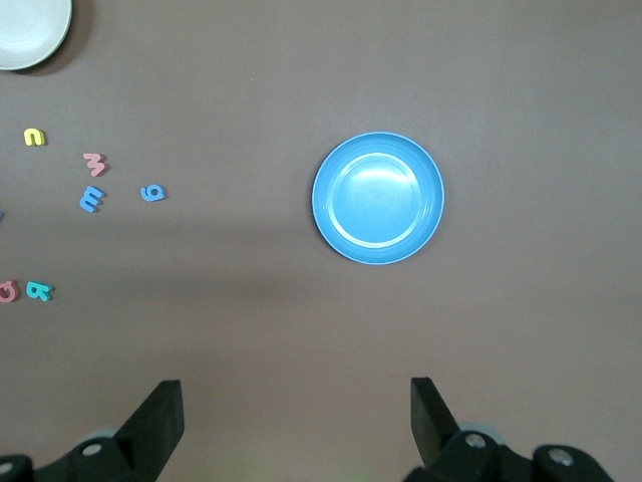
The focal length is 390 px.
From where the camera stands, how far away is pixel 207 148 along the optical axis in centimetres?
58.8

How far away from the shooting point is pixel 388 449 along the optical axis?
671 millimetres

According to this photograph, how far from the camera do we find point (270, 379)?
0.649m

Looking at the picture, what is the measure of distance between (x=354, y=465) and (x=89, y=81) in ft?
2.473

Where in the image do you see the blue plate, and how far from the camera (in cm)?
[377,198], 59.7 cm

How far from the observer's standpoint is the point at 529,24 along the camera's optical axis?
0.564m

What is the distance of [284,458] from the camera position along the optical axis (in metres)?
0.673

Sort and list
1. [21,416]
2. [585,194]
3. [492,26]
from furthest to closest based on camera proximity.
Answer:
[21,416] > [585,194] > [492,26]

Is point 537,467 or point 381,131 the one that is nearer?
point 537,467

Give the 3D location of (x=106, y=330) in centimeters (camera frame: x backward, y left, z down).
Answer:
(-63.3, 35.5, 14.5)

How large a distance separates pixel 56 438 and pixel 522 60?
3.189 ft

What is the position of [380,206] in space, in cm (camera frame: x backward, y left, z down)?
(-59.9, -8.9, -5.6)

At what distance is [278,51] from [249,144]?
0.461 ft

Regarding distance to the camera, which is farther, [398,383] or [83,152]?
[398,383]

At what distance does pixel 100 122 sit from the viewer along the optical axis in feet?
1.903

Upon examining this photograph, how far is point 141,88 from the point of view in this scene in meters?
0.573

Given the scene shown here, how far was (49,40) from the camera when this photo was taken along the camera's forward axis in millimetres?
549

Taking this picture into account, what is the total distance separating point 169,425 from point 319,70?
54.2cm
